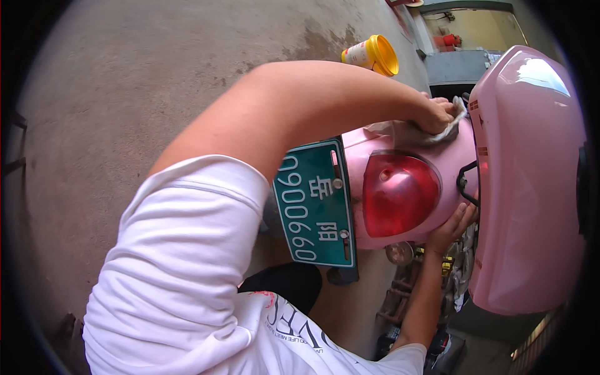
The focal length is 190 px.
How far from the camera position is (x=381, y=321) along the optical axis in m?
1.903

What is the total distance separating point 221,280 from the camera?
0.081 m

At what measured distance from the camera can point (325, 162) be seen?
26.4 centimetres

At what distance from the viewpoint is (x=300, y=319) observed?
0.248 m

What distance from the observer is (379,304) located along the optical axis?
1678 millimetres

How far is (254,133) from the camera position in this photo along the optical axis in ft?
0.327
